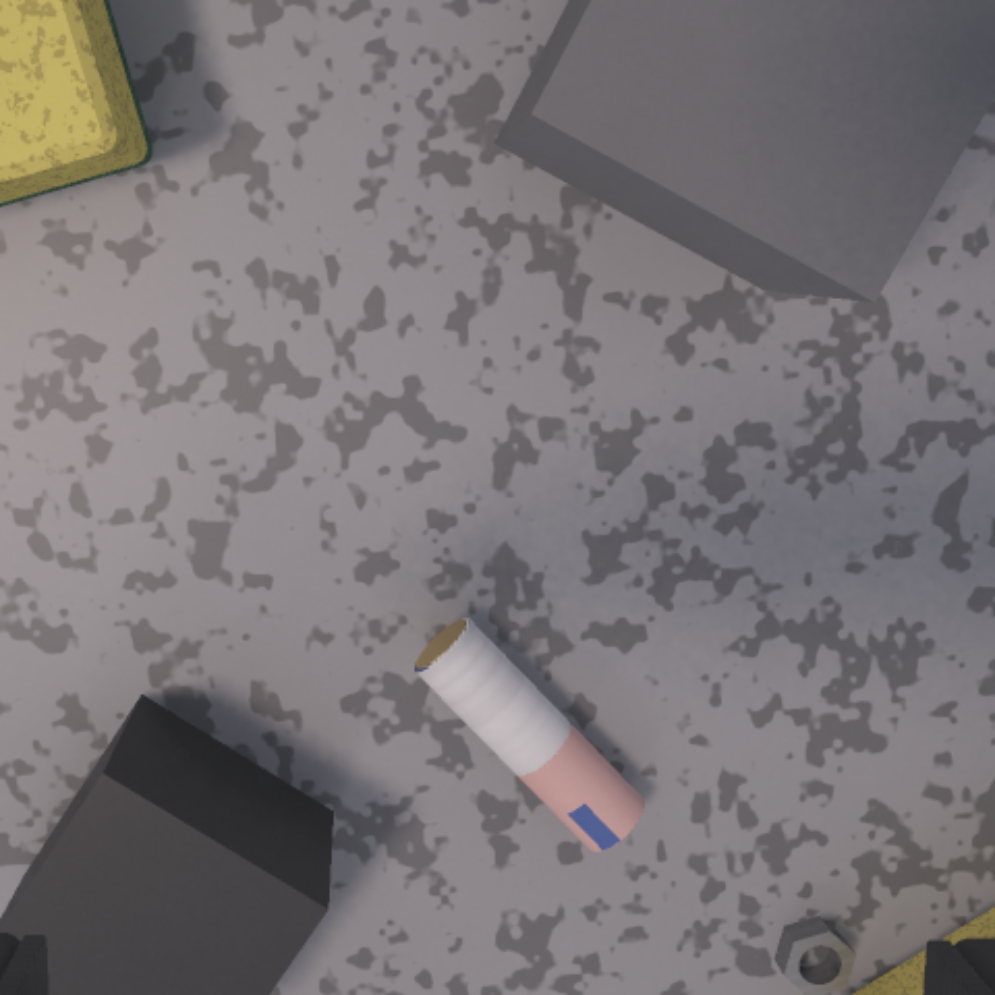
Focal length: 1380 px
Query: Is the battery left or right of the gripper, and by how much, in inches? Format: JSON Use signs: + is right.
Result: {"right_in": 0.7}
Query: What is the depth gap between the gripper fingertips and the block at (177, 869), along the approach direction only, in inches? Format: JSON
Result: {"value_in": 3.7}
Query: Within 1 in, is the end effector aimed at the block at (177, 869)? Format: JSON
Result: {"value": false}
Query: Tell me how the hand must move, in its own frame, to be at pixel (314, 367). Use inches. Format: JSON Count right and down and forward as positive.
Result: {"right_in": -0.9, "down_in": -2.0, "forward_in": 5.2}
